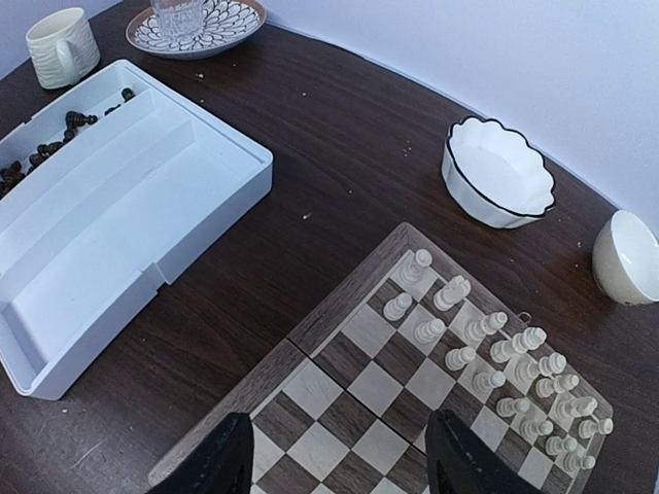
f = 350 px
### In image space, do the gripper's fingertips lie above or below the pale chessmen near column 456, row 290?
The gripper's fingertips appear below the pale chessmen near column 456, row 290 in the shot.

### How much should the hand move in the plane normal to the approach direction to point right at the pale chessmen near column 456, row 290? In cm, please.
It's 8.5 cm right and 3.9 cm down in the gripper's frame.

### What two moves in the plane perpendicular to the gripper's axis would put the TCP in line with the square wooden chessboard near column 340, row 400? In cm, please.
It's 0.2 cm right and 9.6 cm down.

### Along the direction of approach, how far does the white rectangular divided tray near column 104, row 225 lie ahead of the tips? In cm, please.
19.0 cm along the approach axis.

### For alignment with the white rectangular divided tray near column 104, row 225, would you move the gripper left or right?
I'd say left.

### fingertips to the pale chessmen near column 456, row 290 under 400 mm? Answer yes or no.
yes

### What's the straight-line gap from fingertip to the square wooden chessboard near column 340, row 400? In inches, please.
Estimated at 5.3 in.

